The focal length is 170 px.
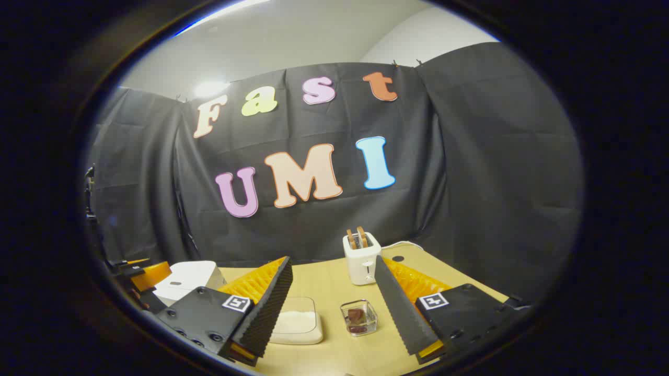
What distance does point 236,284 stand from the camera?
84mm

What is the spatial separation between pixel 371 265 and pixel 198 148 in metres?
1.19

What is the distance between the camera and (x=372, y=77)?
2.813 ft

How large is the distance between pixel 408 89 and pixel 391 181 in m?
0.75

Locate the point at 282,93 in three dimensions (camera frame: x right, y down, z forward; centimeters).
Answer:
(-32.3, -69.0, 82.7)

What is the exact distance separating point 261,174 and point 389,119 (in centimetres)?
80.4

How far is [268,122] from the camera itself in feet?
2.70

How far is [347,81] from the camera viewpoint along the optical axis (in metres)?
0.85

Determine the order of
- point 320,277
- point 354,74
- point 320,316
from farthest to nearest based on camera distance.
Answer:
point 354,74 > point 320,277 > point 320,316

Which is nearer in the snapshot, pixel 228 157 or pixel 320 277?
pixel 320 277

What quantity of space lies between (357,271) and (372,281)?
3.28 inches

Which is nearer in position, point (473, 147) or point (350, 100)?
point (473, 147)

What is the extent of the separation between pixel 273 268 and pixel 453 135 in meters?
1.09

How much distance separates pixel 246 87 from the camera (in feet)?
2.59

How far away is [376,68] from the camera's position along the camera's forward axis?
85.8cm

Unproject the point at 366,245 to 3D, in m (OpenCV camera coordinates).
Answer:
(0.121, 0.231, 0.603)

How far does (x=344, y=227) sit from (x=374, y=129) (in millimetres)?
639

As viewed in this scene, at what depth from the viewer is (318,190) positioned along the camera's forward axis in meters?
0.86

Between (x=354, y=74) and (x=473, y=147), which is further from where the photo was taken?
(x=354, y=74)

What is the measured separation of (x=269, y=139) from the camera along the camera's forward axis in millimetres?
828

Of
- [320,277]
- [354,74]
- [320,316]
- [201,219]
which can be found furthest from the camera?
[354,74]

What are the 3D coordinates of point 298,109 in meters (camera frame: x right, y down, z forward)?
(-0.213, -0.543, 0.847)

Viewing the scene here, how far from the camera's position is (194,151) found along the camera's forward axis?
75.6 centimetres
